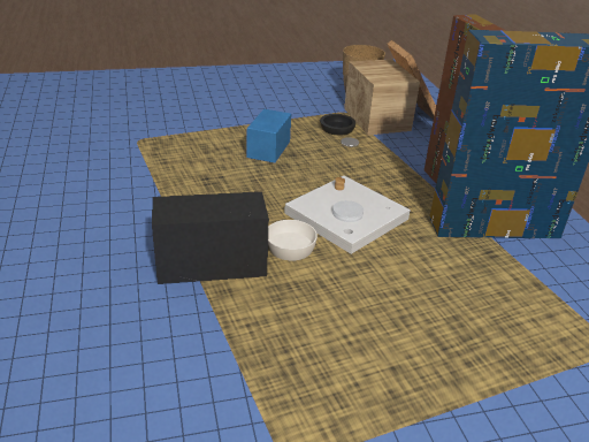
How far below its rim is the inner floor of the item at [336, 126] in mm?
9 millimeters
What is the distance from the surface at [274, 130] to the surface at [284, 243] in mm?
185 millimeters
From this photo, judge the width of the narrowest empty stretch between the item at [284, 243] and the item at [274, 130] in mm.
150 millimeters
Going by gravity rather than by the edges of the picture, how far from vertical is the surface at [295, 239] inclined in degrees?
89 deg
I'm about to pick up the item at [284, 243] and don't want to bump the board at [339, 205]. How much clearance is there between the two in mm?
12 millimeters
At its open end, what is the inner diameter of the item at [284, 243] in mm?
50 millimeters
